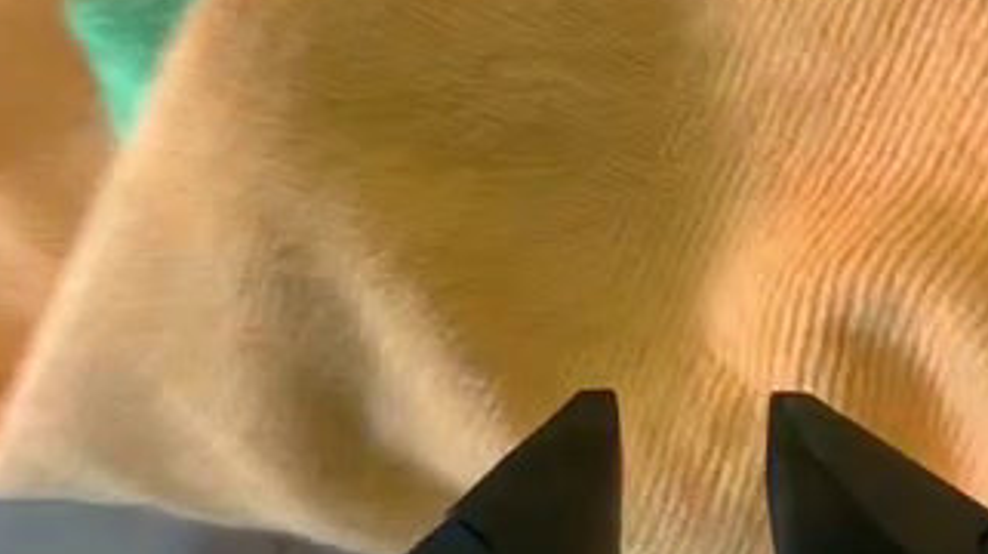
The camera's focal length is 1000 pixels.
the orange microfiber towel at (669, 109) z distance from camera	143 millimeters
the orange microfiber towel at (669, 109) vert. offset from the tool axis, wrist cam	up: 28 millimeters
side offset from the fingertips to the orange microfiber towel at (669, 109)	left: 2 millimeters
